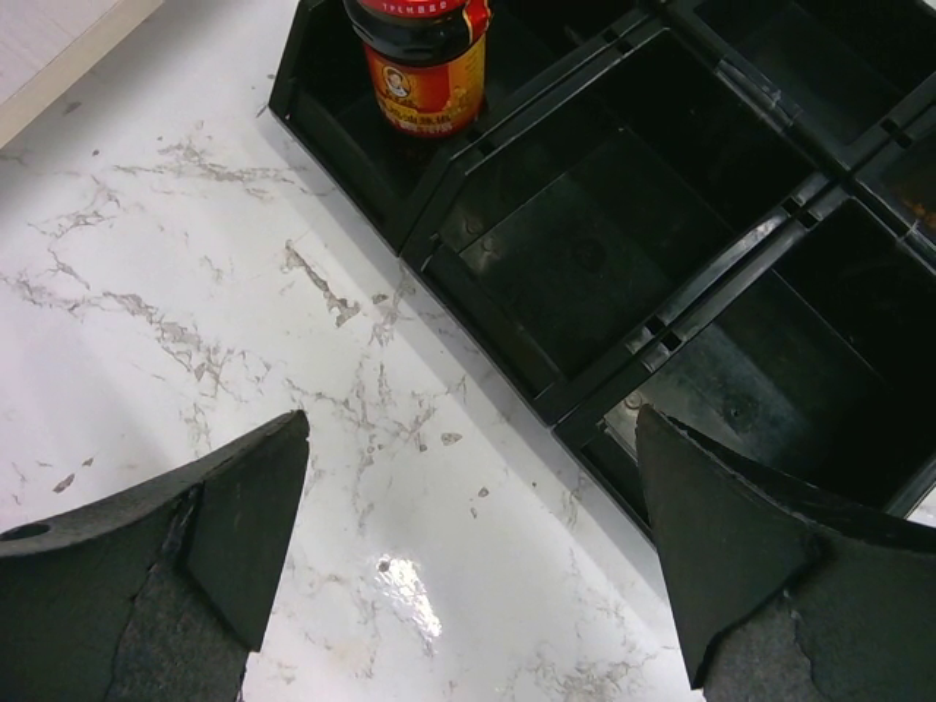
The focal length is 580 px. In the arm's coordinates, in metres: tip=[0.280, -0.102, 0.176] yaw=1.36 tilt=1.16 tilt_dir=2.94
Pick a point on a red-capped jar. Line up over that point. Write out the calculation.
Red-capped jar: at (424, 44)
Where the gripper would land: (481, 473)
Error right in the picture: about -0.020 m
Error up in the picture: about 0.167 m
Picture right, in the arm's axes = (cos(yaw), sin(yaw)) = (cos(1.36), sin(1.36)) = (0.209, 0.978)
Picture up, in the arm's axes = (-sin(yaw), cos(yaw)) = (-0.978, 0.209)
Move = error right * picture right + error up * picture up = -0.020 * (0.209, 0.978) + 0.167 * (-0.978, 0.209) = (-0.168, 0.015) m
New position = tip + move = (0.280, -0.102) + (-0.168, 0.015) = (0.112, -0.087) m
Length of the move = sqrt((-0.168)^2 + 0.015^2) = 0.169 m
Lined up before moving (within 0.02 m)? 0.169 >= 0.02, so no
